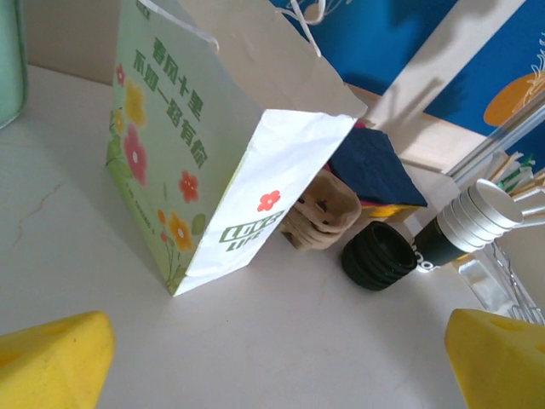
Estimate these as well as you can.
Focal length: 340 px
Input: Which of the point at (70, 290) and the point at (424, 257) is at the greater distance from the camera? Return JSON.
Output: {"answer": "point at (424, 257)"}
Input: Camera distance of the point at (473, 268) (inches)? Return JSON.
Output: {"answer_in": 26.9}
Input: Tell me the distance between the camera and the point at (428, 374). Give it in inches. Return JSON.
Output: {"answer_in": 18.5}
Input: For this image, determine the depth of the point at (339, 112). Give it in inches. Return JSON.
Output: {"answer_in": 10.5}
